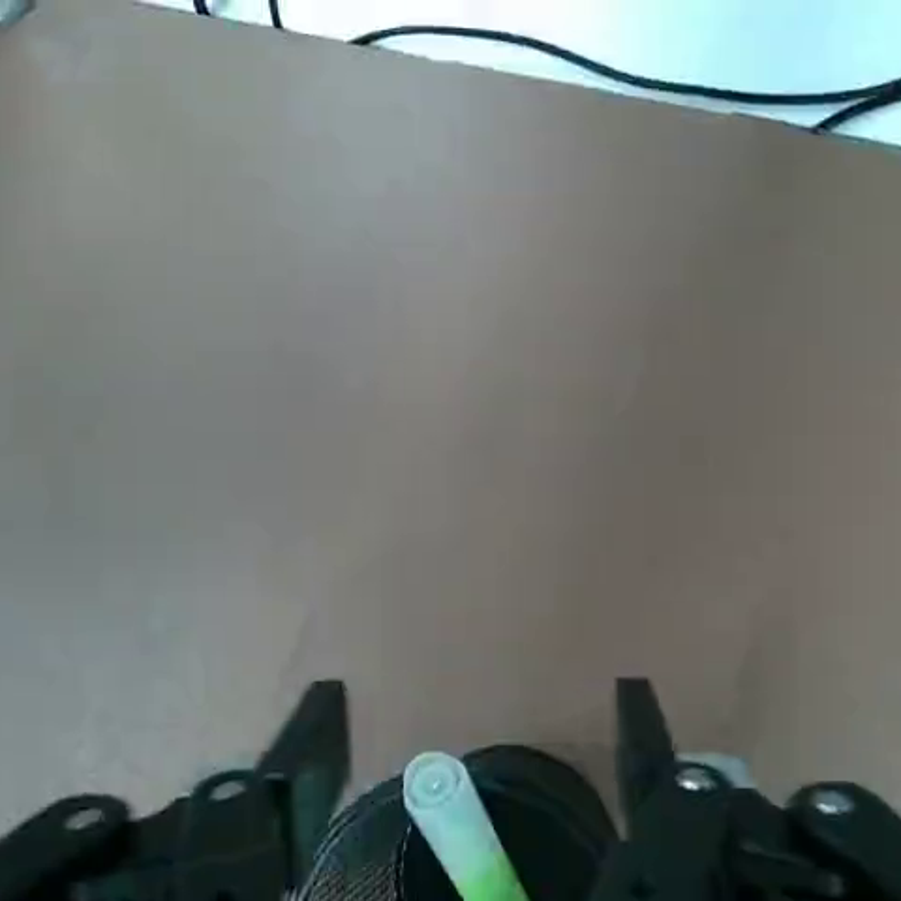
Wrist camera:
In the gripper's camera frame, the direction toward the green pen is down.
